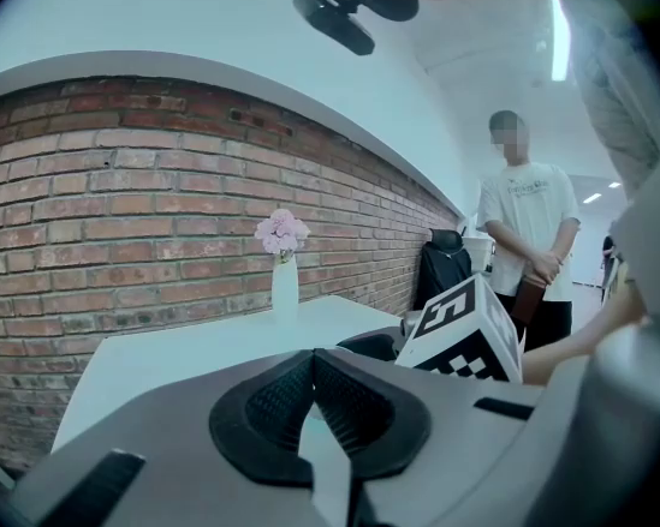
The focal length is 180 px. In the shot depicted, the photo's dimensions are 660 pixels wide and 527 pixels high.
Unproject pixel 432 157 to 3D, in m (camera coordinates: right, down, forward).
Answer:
(0.746, -0.757, 1.124)

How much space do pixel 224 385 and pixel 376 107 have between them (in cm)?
97.2

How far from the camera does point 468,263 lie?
143.2 centimetres

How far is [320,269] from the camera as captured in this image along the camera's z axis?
712 millimetres

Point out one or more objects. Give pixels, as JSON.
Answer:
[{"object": "person", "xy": [519, 228]}]

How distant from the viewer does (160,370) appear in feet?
0.747

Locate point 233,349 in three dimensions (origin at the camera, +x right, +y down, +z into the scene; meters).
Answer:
(-0.210, 0.194, 0.345)

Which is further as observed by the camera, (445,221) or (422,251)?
(445,221)

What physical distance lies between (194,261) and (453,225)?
9.625ft

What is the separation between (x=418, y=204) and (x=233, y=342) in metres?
1.492

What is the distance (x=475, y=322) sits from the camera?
0.085 meters

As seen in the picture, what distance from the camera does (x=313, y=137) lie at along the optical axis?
0.614m

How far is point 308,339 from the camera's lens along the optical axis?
16.72 inches

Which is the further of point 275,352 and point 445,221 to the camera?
point 445,221

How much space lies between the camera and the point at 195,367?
0.265 metres

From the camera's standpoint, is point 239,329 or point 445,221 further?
point 445,221

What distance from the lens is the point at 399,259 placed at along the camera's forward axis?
117.5 centimetres

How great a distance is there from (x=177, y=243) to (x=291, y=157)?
0.454 m
